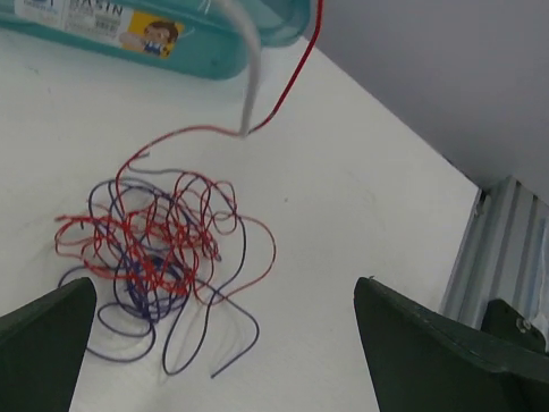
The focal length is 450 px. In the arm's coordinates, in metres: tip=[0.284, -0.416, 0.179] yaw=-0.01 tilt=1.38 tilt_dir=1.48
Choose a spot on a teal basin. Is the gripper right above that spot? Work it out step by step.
Teal basin: pixel (87, 22)
Spot straight below the gripper: (128, 376)
Gap right in the picture ≈ -0.067 m
Gap up in the picture ≈ 0.258 m
Picture right, in the arm's axes = (cos(yaw), sin(yaw)) = (cos(-0.01), sin(-0.01)) = (1.000, -0.010)
Picture up, in the arm's axes = (-sin(yaw), cos(yaw)) = (0.010, 1.000)
Move = gap right * picture right + gap up * picture up = -0.067 * (1.000, -0.010) + 0.258 * (0.010, 1.000) = (-0.064, 0.259) m
Target = tip + move = (0.284, -0.416) + (-0.064, 0.259) = (0.220, -0.157) m
Distance to move = sqrt((-0.064)^2 + 0.259^2) = 0.267 m
Lined up (within 0.02 m)? 0.267 >= 0.02, so no
